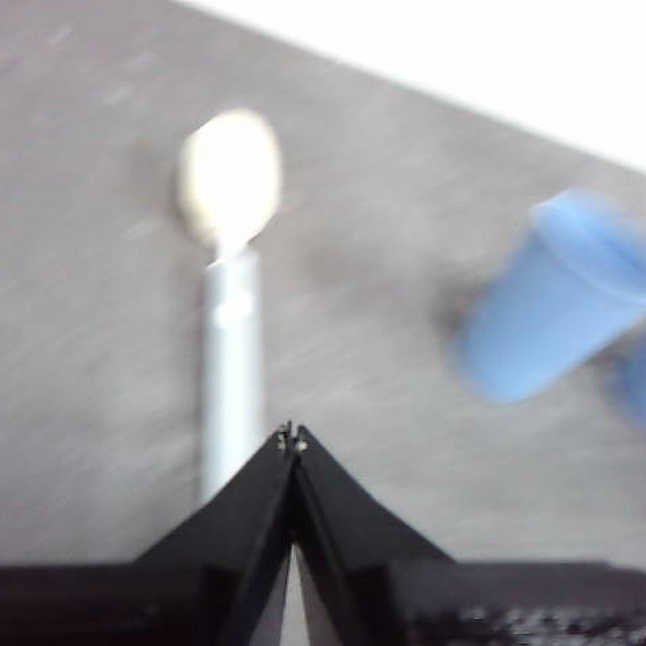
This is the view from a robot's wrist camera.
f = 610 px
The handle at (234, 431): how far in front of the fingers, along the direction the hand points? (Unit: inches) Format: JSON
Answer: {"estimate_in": 5}
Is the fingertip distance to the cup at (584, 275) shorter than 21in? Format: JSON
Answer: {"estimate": true}
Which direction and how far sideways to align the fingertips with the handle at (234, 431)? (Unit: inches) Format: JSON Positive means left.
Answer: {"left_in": 1}
